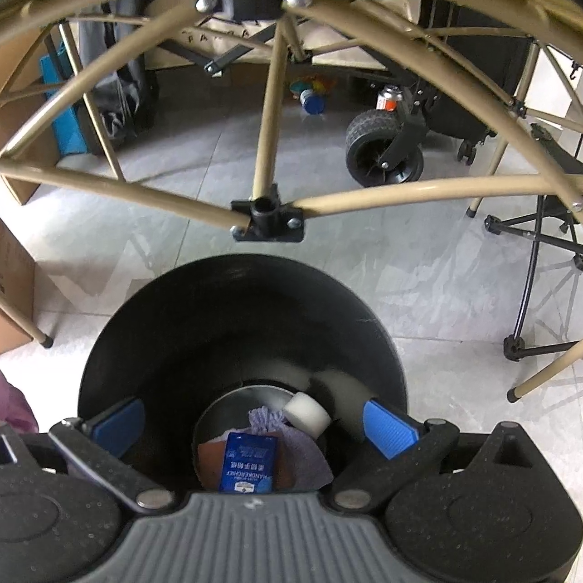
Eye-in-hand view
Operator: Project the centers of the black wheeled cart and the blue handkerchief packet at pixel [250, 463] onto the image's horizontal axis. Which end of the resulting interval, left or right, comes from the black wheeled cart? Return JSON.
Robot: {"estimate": "right"}
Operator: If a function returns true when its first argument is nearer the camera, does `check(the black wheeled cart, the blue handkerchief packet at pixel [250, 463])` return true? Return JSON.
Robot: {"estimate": "no"}
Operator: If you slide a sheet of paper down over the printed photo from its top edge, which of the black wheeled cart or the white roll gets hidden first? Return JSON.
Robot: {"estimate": "the black wheeled cart"}
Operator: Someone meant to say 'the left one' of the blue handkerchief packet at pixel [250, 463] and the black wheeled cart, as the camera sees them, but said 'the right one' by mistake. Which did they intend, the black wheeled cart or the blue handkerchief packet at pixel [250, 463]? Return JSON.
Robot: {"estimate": "the blue handkerchief packet"}
